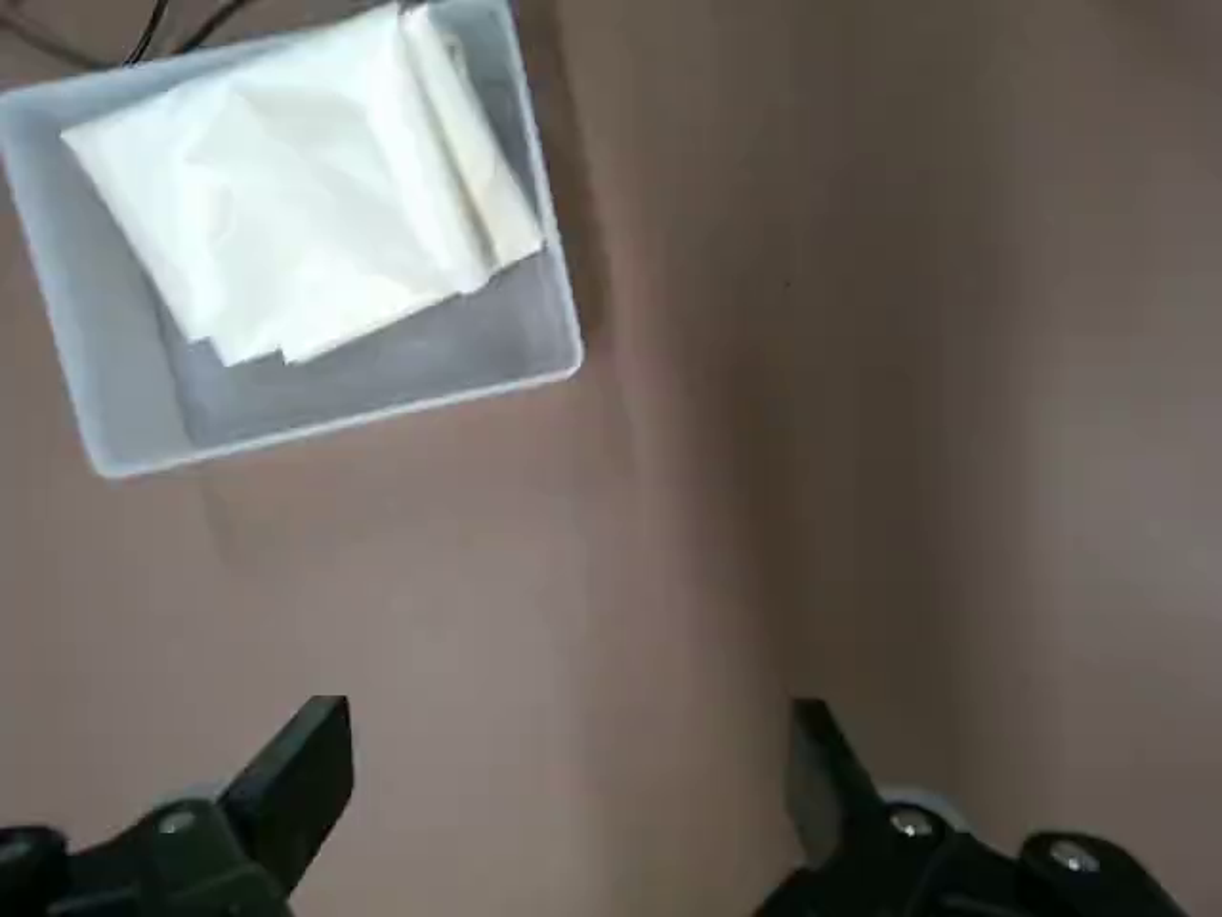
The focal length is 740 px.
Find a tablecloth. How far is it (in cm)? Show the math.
Location: (308, 182)
Opposite edges: (144, 263), (486, 120)
Size in pixels = √((486 - 144)² + (263 - 120)²) = 371 px
Physical size ≈ 25.5 cm
Distance from the camera = focal length × physical size / size in pixels = 740 × 25.5 / 371 = 50.9 cm
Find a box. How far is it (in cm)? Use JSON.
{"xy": [327, 402], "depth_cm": 57.2}
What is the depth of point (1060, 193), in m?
0.57
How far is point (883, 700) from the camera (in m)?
0.60
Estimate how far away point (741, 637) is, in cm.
59.2
